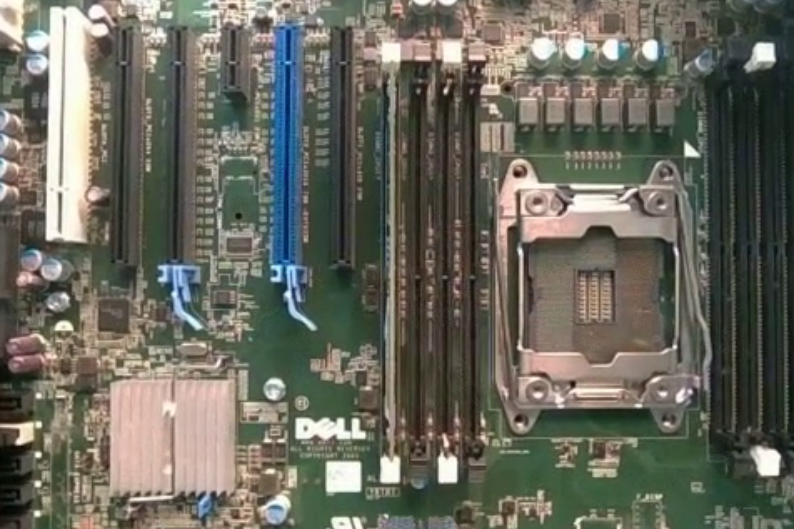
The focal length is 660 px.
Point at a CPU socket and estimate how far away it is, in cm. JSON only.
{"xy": [599, 291], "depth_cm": 25.0}
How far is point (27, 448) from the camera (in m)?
0.25
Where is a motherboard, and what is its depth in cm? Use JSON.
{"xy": [272, 461], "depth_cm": 24.8}
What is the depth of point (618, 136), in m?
0.25
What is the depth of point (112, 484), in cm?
23.7
